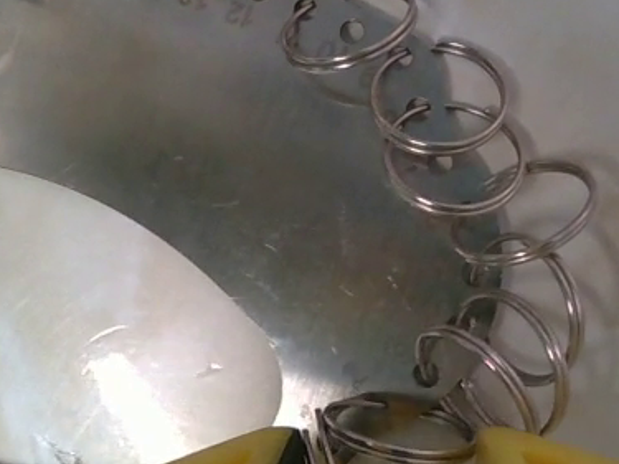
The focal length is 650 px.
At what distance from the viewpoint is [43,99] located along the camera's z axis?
12.7cm

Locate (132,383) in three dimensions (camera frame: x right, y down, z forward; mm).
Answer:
(-30, 26, 118)

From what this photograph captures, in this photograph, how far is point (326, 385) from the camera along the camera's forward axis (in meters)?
0.11

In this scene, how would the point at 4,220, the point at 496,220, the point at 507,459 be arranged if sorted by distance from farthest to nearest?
the point at 4,220, the point at 496,220, the point at 507,459

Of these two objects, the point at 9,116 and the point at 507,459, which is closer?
the point at 507,459

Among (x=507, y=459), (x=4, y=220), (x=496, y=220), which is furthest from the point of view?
(x=4, y=220)

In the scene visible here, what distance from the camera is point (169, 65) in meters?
0.12

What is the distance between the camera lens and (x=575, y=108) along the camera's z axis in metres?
0.10

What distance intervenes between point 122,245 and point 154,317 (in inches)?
0.56

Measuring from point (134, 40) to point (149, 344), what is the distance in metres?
0.06

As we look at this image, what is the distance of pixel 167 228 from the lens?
11.9 cm

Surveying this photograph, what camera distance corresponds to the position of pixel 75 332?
121 millimetres

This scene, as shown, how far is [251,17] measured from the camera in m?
0.12

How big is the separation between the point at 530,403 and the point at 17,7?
11.9 centimetres

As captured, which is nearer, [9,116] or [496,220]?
[496,220]

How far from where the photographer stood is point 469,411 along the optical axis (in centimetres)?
10.3

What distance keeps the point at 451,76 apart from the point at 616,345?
0.05 metres

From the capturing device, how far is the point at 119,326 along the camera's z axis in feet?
0.39

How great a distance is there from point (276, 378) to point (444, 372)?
0.093 feet

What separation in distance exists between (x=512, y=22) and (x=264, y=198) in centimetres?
5.2

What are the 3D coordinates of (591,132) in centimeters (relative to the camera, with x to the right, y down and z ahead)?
(4.7, -1.6, 10.2)

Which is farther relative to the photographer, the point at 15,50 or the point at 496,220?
the point at 15,50

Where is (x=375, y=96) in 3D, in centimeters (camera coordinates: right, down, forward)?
(1.1, -2.3, 11.1)
